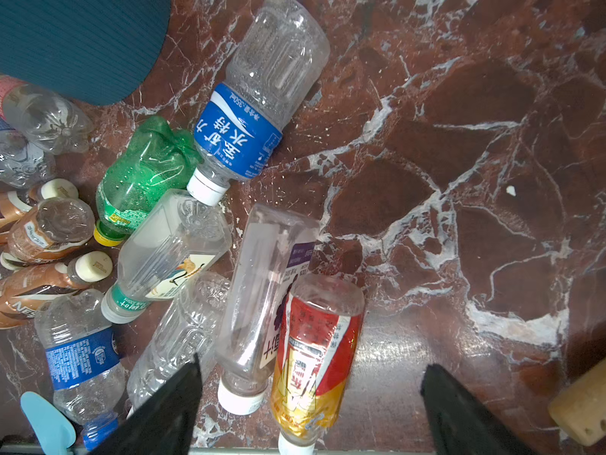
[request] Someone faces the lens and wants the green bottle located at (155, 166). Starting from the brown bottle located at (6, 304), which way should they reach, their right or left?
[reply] Left.
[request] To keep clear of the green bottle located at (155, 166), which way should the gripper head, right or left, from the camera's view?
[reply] Right.
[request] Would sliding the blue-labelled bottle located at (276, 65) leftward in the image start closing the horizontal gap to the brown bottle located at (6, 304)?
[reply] Yes.
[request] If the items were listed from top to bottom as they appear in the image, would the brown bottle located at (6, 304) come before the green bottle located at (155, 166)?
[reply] No.
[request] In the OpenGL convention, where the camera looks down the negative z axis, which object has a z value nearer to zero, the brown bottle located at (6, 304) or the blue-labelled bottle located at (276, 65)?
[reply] The blue-labelled bottle.
